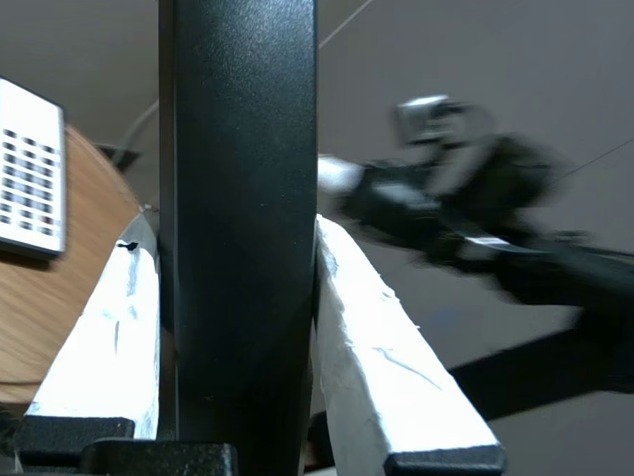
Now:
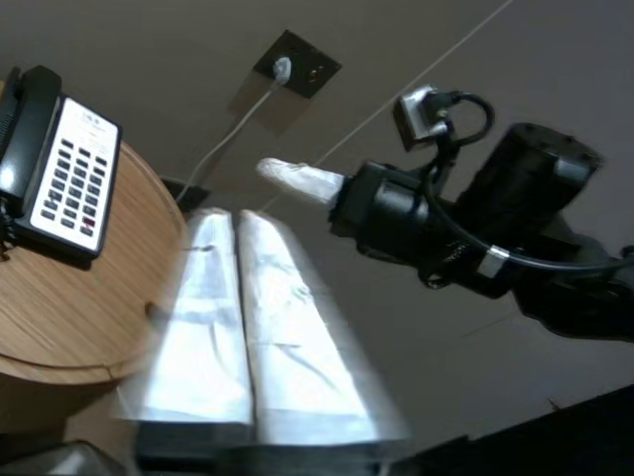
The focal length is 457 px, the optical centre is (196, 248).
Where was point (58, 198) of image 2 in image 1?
[10, 197]
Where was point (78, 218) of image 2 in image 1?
[35, 217]
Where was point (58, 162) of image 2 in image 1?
[5, 157]
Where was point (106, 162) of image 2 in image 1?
[53, 149]
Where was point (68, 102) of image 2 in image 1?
[2, 83]
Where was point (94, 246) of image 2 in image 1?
[57, 246]
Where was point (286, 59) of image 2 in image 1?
hidden
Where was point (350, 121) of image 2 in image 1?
hidden
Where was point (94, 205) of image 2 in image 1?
[48, 200]
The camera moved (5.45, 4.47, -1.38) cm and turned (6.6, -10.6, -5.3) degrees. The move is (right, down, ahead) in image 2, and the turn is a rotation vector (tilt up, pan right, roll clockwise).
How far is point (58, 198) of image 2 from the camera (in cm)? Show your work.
In image 1: (10, 197)
Lens distortion: small
Without the rotation = (10, 197) rotated by (-6.6, 10.6, 5.3) degrees = (106, 239)
Parallax in x = 106 − 58 = 48 px
Pixels from centre = 106 − 196 = -90 px
Depth = (focal length × move right − pixels from centre × move ahead) ÷ parallax = (457 × 5.45 − (-90) × (-1.38)) ÷ 48 = (2490.65 − 124.2) ÷ 48 = 2366.45 ÷ 48 = 49.3 cm
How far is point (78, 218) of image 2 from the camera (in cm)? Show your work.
In image 1: (35, 217)
Lens distortion: small
Without the rotation = (35, 217) rotated by (-6.6, 10.6, 5.3) degrees = (126, 260)
Parallax in x = 126 − 78 = 48 px
Pixels from centre = 126 − 196 = -70 px
Depth = (focal length × move right − pixels from centre × move ahead) ÷ parallax = (457 × 5.45 − (-70) × (-1.38)) ÷ 48 = (2490.65 − 96.6) ÷ 48 = 2394.05 ÷ 48 = 49.9 cm
